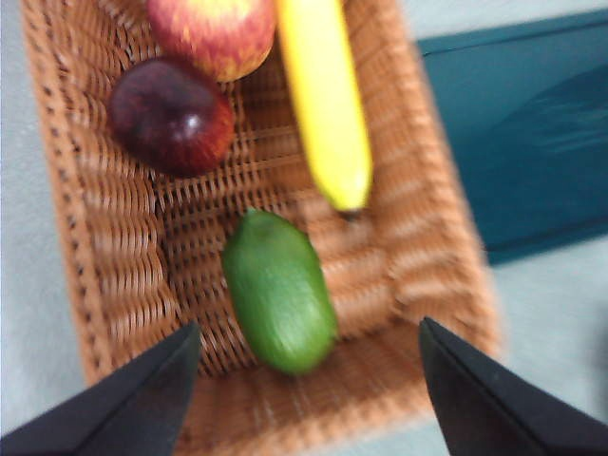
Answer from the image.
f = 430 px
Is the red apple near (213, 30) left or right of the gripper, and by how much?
5.1 cm left

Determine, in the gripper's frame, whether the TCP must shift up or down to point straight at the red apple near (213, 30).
up

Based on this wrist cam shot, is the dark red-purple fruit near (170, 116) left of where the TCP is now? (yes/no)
yes

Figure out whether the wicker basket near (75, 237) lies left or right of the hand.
left

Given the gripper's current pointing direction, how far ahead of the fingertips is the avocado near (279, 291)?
8.1 cm

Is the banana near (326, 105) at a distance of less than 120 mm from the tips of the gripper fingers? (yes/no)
no

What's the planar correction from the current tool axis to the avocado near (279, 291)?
1.6 cm left; 3.1 cm down

